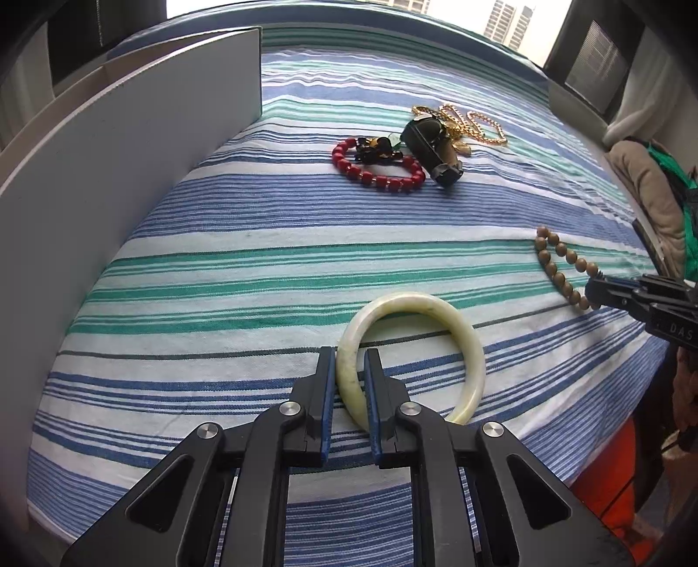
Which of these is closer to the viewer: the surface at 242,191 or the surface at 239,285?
the surface at 239,285
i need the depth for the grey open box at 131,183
12 cm
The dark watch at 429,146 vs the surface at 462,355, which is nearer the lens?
the surface at 462,355
